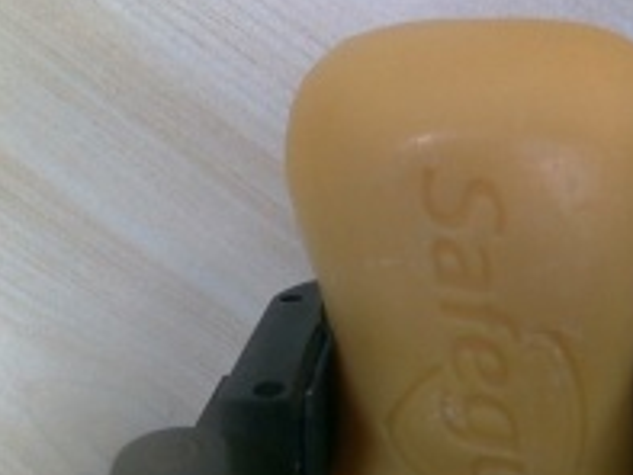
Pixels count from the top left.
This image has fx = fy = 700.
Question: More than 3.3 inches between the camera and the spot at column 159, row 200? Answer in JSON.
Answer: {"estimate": true}

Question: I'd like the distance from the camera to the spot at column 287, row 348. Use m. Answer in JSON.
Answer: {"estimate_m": 0.082}

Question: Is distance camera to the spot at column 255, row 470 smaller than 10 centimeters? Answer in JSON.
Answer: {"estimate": true}

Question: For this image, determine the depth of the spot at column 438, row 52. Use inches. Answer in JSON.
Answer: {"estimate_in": 2.9}

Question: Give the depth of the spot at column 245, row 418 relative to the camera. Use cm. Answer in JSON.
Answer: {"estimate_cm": 7.2}

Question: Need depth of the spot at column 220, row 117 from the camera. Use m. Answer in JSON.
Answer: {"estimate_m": 0.131}

